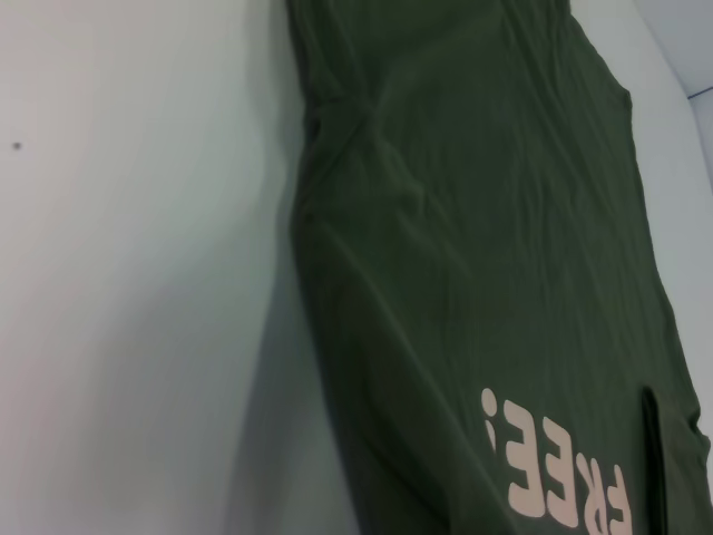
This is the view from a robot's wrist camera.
Estimate the camera's range to the spot at pixel (162, 381).
A. 19cm
B. 5cm
C. 10cm
A
Estimate the camera's range to the spot at pixel (469, 318).
A. 15cm
B. 33cm
C. 49cm
D. 23cm
B
Estimate the camera's range to the spot at pixel (365, 240).
A. 26cm
B. 58cm
A
